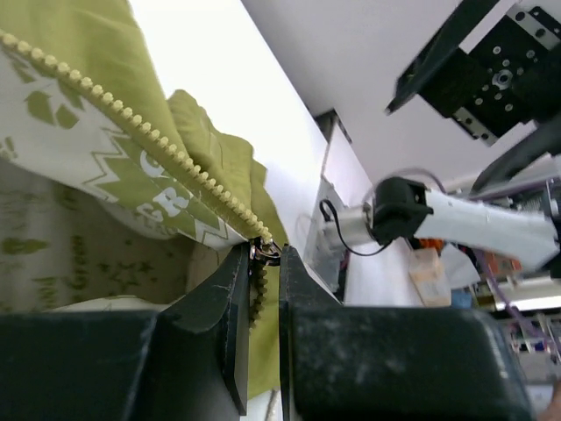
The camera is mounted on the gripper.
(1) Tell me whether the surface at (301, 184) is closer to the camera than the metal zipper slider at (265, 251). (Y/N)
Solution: N
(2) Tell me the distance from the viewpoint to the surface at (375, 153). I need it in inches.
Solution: I'd estimate 32.5 inches.
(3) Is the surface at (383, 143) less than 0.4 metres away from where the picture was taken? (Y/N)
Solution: N
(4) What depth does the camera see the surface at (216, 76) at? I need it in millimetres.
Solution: About 457 millimetres.
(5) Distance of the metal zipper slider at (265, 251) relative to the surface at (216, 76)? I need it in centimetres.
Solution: My estimate is 38.6 centimetres.
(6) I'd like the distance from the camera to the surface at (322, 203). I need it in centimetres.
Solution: The surface at (322, 203) sits about 59.9 centimetres away.
